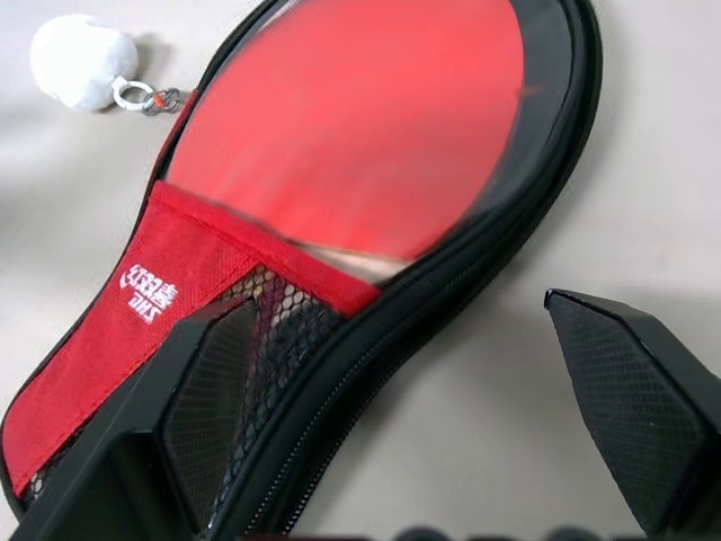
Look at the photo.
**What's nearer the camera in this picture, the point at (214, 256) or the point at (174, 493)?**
the point at (174, 493)

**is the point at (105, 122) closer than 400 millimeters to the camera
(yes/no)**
yes

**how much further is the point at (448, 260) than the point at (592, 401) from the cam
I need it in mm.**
44 millimeters

